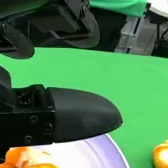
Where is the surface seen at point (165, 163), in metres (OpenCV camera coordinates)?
(0.083, 0.082, 0.252)

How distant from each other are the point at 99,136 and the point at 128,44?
2.473ft

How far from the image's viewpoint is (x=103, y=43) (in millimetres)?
936

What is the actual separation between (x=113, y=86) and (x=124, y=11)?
55.1 centimetres

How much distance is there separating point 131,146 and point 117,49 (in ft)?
2.34

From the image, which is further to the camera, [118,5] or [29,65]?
[118,5]

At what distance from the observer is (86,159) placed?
0.827 ft

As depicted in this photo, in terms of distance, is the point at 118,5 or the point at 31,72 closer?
the point at 31,72

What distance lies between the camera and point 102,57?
0.53 meters

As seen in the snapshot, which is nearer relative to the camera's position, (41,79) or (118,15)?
(41,79)

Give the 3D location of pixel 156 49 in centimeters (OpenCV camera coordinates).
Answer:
(82.8, -39.8, 271.0)

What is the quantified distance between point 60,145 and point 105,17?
70.7 centimetres

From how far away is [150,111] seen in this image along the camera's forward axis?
0.38 m

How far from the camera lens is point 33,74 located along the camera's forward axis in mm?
391

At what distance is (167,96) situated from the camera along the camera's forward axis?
43.4 cm

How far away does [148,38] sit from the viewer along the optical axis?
3.19m

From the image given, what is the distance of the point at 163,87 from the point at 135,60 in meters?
0.12

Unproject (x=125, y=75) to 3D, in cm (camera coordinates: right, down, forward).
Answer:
(8.2, -1.8, 47.3)

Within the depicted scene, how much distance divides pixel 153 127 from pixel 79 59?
216 mm

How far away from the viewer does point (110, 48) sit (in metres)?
0.96

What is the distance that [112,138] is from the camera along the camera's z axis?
11.86 inches
